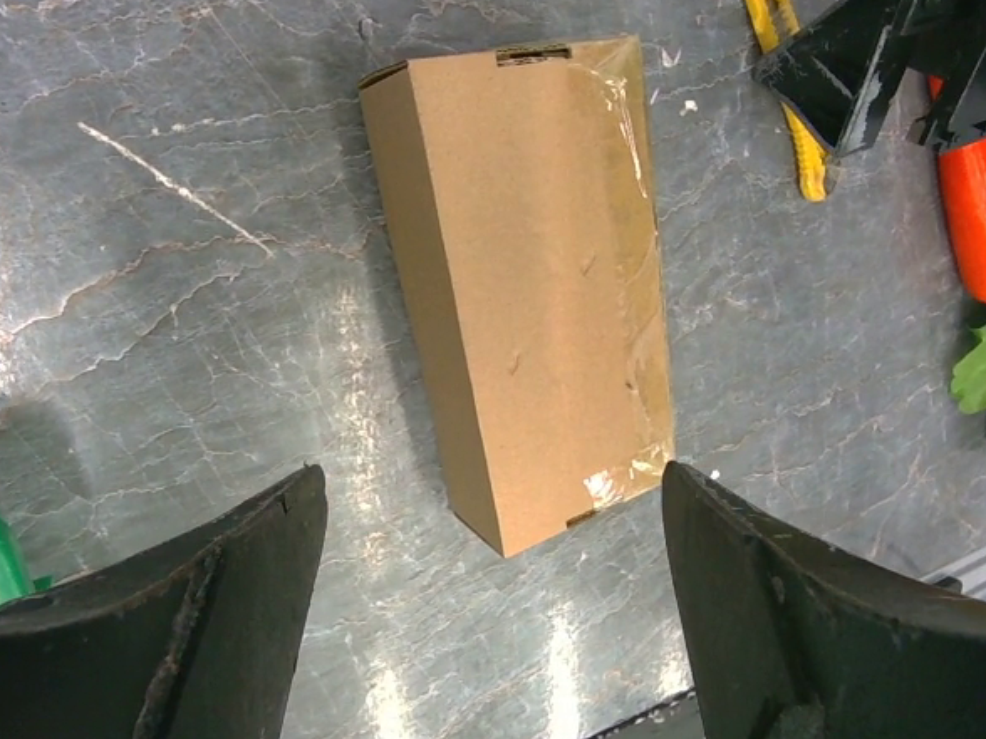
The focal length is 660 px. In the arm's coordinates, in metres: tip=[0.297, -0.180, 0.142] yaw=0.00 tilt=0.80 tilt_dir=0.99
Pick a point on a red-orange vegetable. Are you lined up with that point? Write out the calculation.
Red-orange vegetable: pixel (981, 215)
Going straight down, the gripper lands at: (332, 384)
Offset right in the image ≈ 0.414 m
Offset up in the image ≈ 0.072 m
Image right, in the arm's axes = (cos(yaw), sin(yaw)) = (cos(0.00), sin(0.00)) = (1.000, 0.000)
Image up, in the arm's axes = (-sin(yaw), cos(yaw)) = (0.000, 1.000)
Move = offset right × image right + offset up × image up = 0.414 × (1.000, 0.000) + 0.072 × (0.000, 1.000) = (0.414, 0.072) m
Target = tip + move = (0.297, -0.180) + (0.414, 0.072) = (0.711, -0.108) m
Length of the move = √(0.414² + 0.072²) = 0.420 m
Lined up (within 0.02 m)? 0.420 ≥ 0.02, so no
